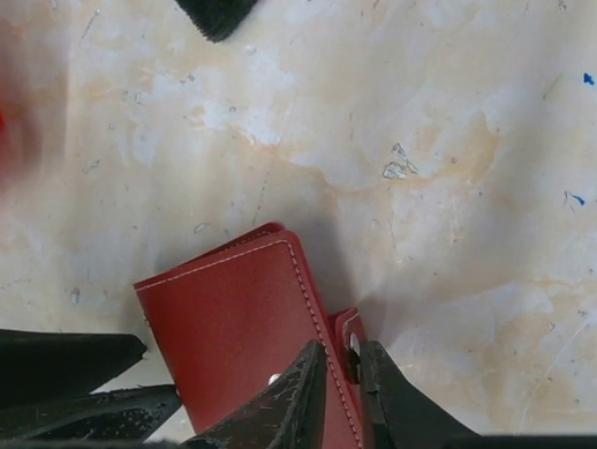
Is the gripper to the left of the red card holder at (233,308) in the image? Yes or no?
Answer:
No
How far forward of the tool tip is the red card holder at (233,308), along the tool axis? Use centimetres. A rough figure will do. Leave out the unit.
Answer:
3
